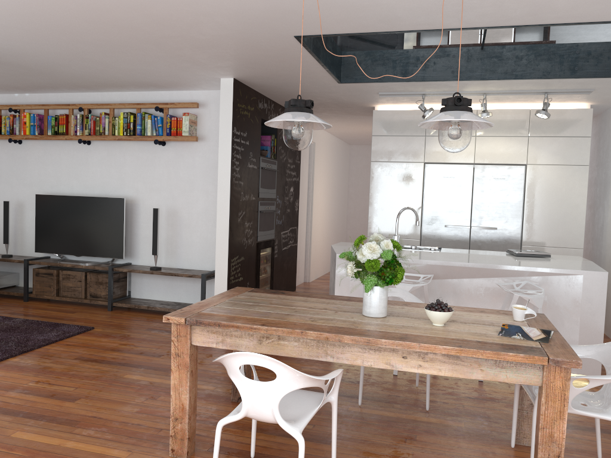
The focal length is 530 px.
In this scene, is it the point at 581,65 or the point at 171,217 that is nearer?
the point at 581,65

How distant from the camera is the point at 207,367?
13.5 feet

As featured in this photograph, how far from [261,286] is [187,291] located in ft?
2.81

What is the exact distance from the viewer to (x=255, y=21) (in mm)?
3523

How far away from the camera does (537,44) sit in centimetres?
475

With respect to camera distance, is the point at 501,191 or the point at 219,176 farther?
the point at 501,191

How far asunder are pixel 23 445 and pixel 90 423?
14.8 inches

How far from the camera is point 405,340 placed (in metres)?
2.35

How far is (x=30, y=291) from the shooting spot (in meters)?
6.28

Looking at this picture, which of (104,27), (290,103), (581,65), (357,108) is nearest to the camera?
(290,103)

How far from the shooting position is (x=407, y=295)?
12.7 feet

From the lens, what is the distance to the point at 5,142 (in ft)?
21.9

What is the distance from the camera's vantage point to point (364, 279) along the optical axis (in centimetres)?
274

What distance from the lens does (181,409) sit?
2.67 meters

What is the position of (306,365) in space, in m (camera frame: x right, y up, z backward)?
(0.01, -1.10, -4.27)

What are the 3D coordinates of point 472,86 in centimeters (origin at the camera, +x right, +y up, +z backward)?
(164, 140, -521)

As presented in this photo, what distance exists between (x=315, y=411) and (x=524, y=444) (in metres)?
1.40

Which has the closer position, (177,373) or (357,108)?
(177,373)

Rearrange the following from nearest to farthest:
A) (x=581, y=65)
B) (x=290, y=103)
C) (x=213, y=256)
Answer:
(x=290, y=103), (x=581, y=65), (x=213, y=256)

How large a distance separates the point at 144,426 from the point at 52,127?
4.47m

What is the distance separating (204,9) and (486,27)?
1.82 metres

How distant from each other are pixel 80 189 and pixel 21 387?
3.34 m

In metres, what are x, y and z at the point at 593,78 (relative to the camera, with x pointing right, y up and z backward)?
(2.56, 1.33, -4.69)
